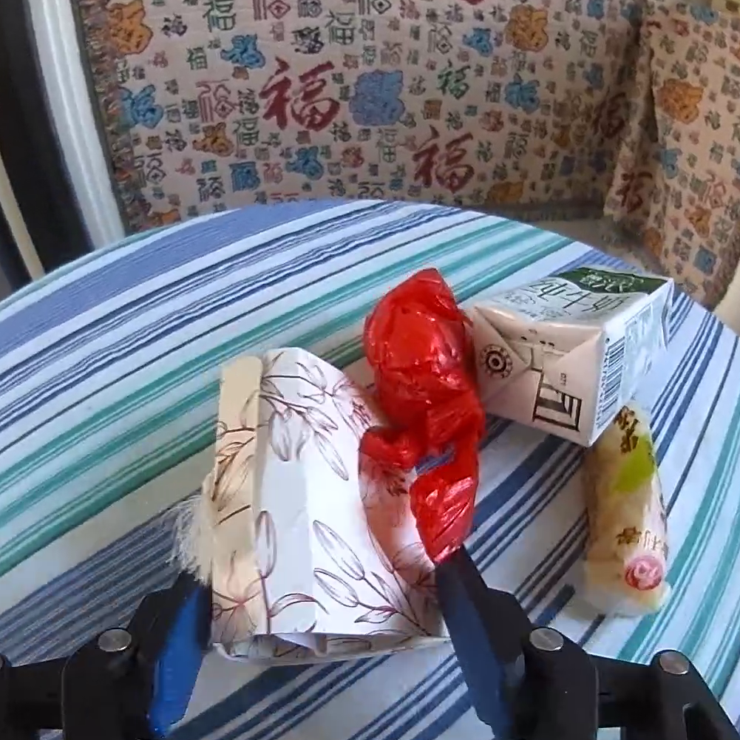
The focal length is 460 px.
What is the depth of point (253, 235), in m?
0.267
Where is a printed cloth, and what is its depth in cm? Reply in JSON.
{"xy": [522, 83], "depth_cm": 53.5}
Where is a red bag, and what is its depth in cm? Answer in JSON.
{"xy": [419, 353], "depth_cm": 11.3}
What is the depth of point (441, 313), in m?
0.120
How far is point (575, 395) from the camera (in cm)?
10.6
